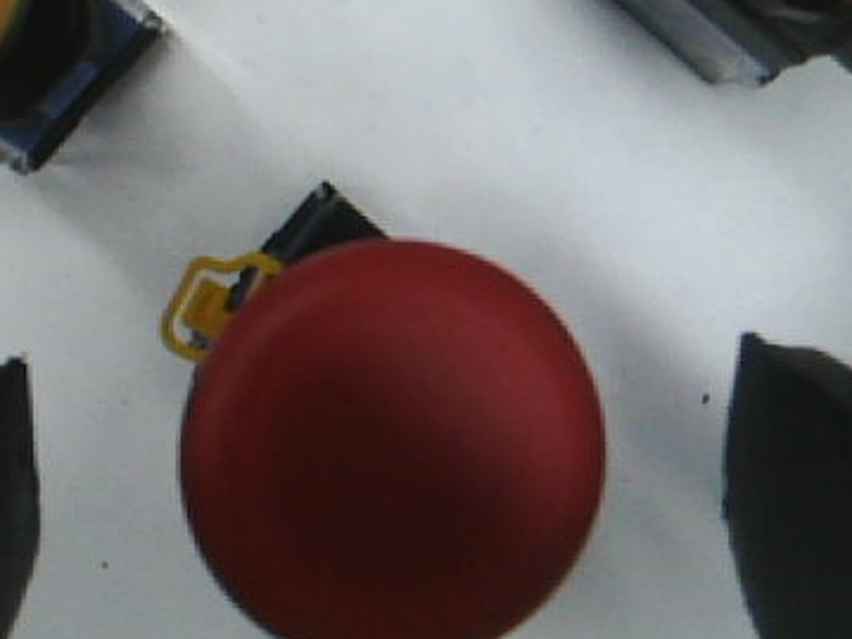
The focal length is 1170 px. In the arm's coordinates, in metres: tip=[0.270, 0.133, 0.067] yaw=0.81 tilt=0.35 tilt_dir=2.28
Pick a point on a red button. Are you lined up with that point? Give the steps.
Red button: at (392, 450)
Spot straight below the gripper: (372, 498)
Gap right in the picture ~ 0.001 m
Gap up in the picture ~ 0.008 m
Picture right, in the arm's axes = (cos(yaw), sin(yaw)) = (cos(0.81), sin(0.81)) = (0.689, 0.724)
Picture up, in the arm's axes = (-sin(yaw), cos(yaw)) = (-0.724, 0.689)
Move = gap right * picture right + gap up * picture up = 0.001 * (0.689, 0.724) + 0.008 * (-0.724, 0.689) = (-0.005, 0.006) m
New position = tip + move = (0.270, 0.133) + (-0.005, 0.006) = (0.265, 0.139) m
Distance to move = sqrt((-0.005)**2 + 0.006**2) = 0.008 m
Lined up (within 0.02 m)? 0.008 < 0.02, so yes
